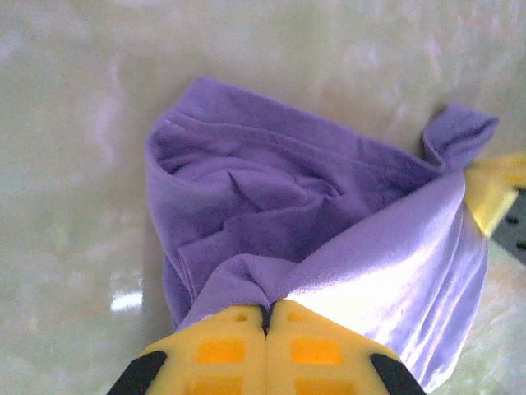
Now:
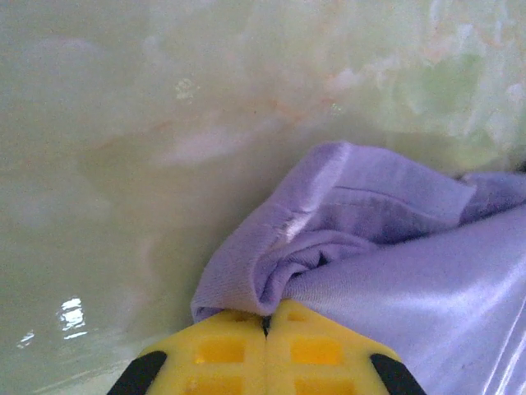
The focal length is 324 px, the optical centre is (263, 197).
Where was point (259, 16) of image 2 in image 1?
out of view
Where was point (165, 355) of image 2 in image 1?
on the gripper
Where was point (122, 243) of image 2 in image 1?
[97, 57]
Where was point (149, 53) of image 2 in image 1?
out of view
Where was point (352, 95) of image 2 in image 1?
out of view
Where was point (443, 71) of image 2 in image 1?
out of view
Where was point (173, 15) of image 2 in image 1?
out of view
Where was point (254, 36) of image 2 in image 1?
out of view
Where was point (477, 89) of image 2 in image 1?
out of view
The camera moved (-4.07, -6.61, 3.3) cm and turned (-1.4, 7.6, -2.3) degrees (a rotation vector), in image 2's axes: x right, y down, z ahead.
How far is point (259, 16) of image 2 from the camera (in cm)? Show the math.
Same point in image 1: out of view, so can't triangulate
Depth by eye ≈ 6.7 cm
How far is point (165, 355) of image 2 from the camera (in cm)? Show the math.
Same point in image 1: it moves with the camera, so can't triangulate
Depth by eye ≈ 6.3 cm
